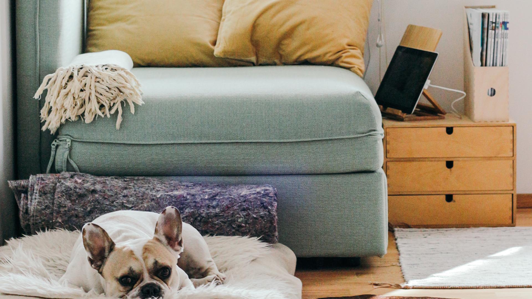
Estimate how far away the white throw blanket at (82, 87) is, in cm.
295.7
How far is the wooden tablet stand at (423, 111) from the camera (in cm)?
338.7
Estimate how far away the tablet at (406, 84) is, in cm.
336.5
